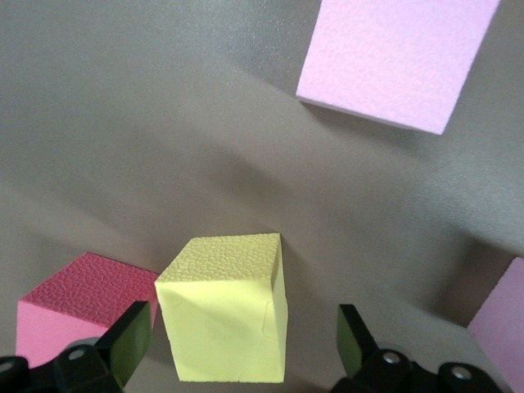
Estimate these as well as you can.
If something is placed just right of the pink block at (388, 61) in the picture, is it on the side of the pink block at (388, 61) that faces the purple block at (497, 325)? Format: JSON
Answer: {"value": "yes"}
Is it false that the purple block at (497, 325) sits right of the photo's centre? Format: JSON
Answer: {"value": "no"}
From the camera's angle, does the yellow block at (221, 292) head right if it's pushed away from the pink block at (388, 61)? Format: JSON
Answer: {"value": "no"}
